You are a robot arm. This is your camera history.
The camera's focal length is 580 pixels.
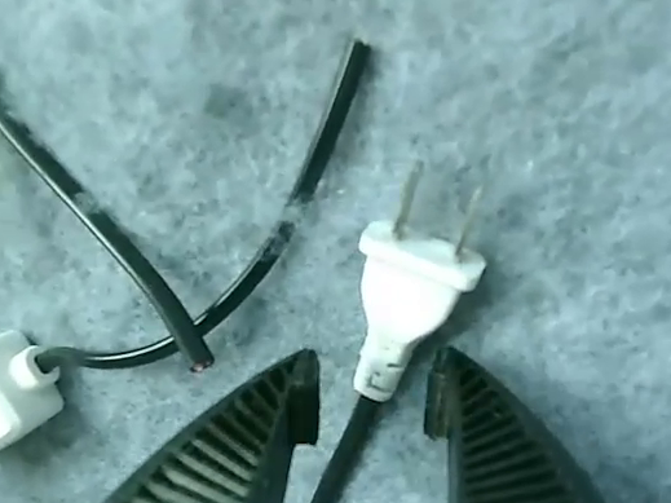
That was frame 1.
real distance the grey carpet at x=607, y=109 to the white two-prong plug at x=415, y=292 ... 1.9 in
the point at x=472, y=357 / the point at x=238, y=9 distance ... 3.4 in
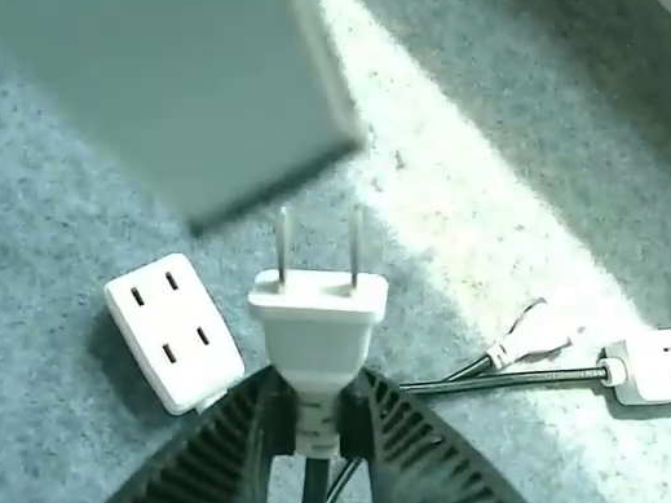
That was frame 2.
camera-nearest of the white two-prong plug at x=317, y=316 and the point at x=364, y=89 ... the white two-prong plug at x=317, y=316
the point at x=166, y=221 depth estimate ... 8.9 in
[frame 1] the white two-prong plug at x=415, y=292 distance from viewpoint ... 4.5 in
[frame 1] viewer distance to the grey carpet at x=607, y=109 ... 3.9 in
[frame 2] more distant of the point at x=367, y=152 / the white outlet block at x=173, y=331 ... the point at x=367, y=152
